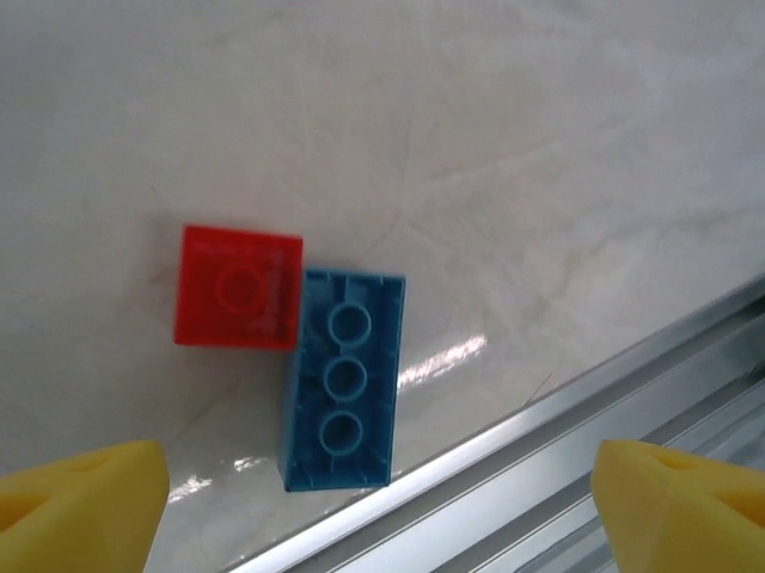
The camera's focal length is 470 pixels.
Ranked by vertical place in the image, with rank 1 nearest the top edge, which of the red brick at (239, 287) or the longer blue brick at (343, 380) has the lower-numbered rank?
The red brick.
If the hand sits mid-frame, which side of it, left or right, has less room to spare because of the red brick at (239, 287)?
Left.
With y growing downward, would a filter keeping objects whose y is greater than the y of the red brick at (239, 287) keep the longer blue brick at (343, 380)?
Yes.
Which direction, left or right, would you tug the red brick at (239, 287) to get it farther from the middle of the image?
Left.
